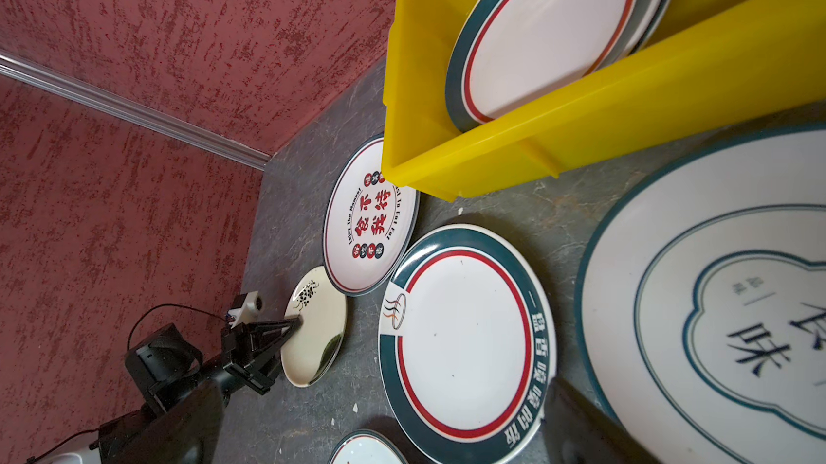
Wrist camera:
In photo terms, if a rope tied to the yellow plastic bin @ x=748, y=52 is pulled leftwards, does the yellow plastic bin @ x=748, y=52 move toward the centre or away from the centre?
=> Toward the centre.
If this image were displayed normally, would the part of the yellow plastic bin @ x=748, y=52 show up on the left or right half?
=> Right.
